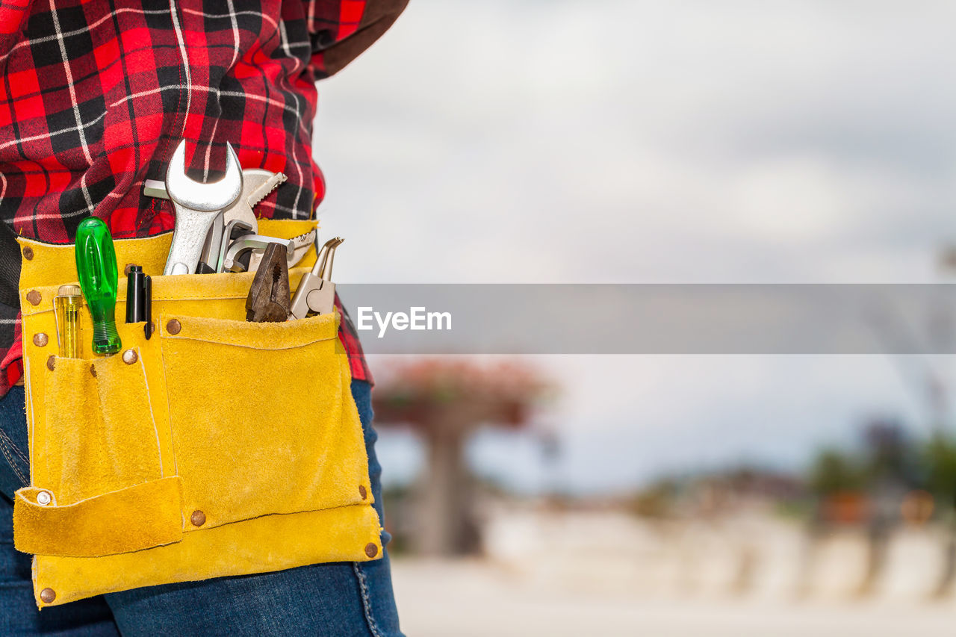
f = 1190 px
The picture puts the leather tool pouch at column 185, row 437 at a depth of 0.90 metres.
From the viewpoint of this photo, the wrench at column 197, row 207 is 0.94 metres away.
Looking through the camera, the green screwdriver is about 0.87 metres away.
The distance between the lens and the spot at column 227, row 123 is 1.00 metres.
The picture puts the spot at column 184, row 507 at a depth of 0.89 metres.
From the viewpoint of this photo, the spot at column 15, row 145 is 0.96 metres away.
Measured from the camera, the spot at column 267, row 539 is 0.92 metres away.
